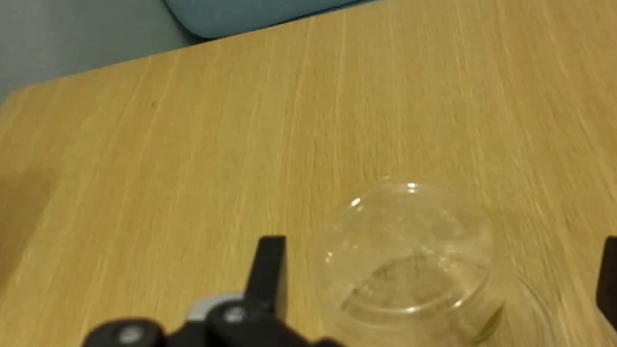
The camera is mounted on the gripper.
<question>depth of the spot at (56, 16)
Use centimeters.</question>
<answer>71.1 cm</answer>
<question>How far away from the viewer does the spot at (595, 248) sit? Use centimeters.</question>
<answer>23.6 cm</answer>
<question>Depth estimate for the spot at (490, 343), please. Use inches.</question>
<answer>8.8 in</answer>
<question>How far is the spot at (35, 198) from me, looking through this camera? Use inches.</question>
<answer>15.1 in</answer>
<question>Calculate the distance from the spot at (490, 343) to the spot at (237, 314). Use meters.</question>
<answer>0.144 m</answer>
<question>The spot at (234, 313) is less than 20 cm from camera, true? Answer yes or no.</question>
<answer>Yes</answer>
